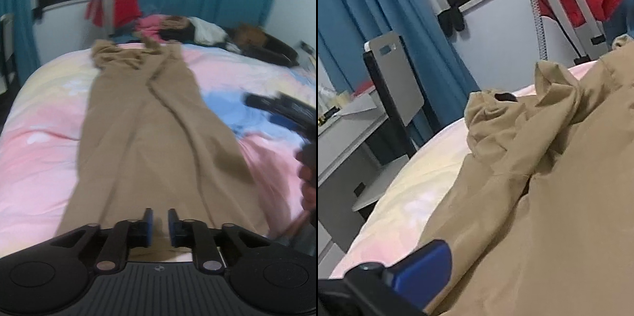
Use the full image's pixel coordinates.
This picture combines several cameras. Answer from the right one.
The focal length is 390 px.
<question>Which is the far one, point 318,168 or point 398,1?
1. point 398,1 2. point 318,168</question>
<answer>1.</answer>
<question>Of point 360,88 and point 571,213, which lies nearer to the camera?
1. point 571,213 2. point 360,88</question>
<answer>1.</answer>
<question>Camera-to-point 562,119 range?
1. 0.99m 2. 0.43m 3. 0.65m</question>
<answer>2.</answer>
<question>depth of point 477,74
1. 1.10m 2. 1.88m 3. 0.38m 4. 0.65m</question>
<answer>2.</answer>
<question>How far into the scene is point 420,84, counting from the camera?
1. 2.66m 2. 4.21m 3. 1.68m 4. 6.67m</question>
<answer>3.</answer>
